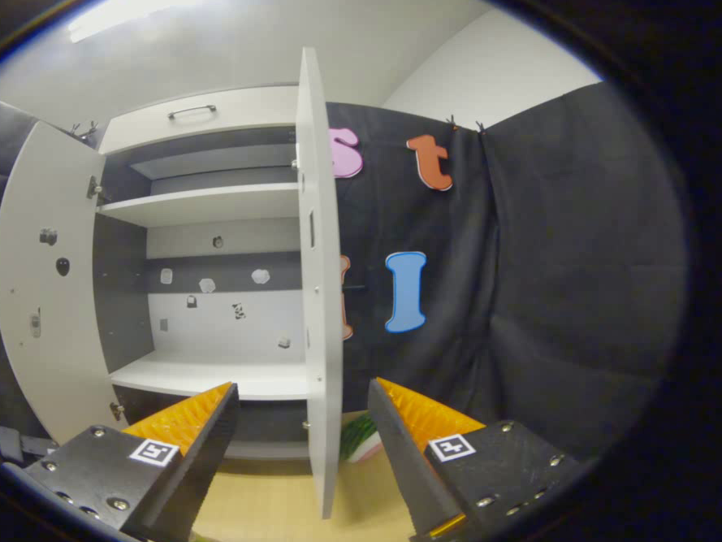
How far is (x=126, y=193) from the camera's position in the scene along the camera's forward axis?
17.87 inches

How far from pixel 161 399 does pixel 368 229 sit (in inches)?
37.38

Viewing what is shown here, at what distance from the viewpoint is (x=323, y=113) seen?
8.36 inches

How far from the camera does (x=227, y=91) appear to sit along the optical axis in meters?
0.41

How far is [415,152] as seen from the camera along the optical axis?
908mm

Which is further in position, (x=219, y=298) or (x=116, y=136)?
(x=219, y=298)

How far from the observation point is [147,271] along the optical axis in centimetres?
61.1

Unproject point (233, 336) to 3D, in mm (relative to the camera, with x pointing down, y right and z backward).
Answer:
(227, -379, -697)

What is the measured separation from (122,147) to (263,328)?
27.49 inches

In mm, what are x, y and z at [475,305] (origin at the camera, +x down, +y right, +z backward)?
(151, 478, -995)

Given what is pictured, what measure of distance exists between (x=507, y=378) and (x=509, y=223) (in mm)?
697

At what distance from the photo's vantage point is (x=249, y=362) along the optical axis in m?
0.65

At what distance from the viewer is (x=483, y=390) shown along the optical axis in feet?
3.22

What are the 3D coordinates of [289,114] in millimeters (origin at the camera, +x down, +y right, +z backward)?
(-381, -129, -450)

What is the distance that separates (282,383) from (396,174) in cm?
83.6

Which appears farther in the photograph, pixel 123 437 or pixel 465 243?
pixel 465 243

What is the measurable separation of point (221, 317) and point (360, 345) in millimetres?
479

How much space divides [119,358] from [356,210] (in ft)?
2.85

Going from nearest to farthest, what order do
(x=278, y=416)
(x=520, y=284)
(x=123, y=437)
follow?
(x=123, y=437) → (x=278, y=416) → (x=520, y=284)

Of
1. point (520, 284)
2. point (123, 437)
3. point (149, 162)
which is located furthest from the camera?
point (520, 284)

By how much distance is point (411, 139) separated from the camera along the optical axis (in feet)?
2.97

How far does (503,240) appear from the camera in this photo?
3.198 feet
